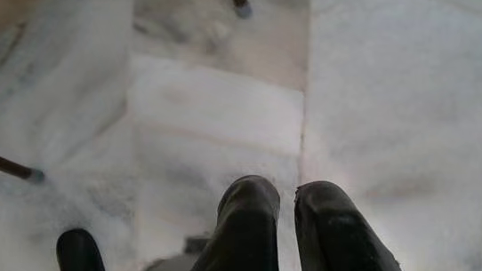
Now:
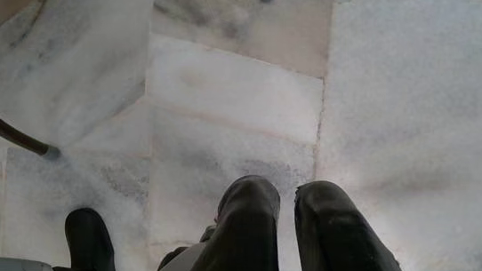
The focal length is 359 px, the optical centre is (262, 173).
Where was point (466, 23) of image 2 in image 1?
[441, 30]
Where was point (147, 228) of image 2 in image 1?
[135, 248]
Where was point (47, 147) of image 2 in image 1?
[30, 171]
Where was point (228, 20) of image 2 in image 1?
[208, 37]
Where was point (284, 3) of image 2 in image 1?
[261, 18]
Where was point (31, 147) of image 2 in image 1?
[14, 171]
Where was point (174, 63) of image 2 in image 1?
[156, 81]
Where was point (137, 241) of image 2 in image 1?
[125, 261]
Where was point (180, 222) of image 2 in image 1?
[168, 240]
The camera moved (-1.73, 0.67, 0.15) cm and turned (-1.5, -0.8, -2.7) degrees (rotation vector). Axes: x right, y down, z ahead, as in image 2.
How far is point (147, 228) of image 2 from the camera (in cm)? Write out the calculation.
Same point in image 1: (135, 248)
Lens distortion: small
Corrected for the turn = (135, 248) rotated by (1.5, 0.8, 2.7) degrees = (138, 232)
Disparity in x = 138 - 147 = -9 px, too small to triangulate
Depth by eye ≈ 63.8 cm
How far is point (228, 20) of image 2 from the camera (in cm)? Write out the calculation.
Same point in image 1: (208, 37)
Lens distortion: small
Corrected for the turn = (208, 37) rotated by (1.5, 0.8, 2.7) degrees = (219, 24)
Disparity in x = 219 - 228 = -9 px, too small to triangulate
Depth by eye ≈ 62.5 cm
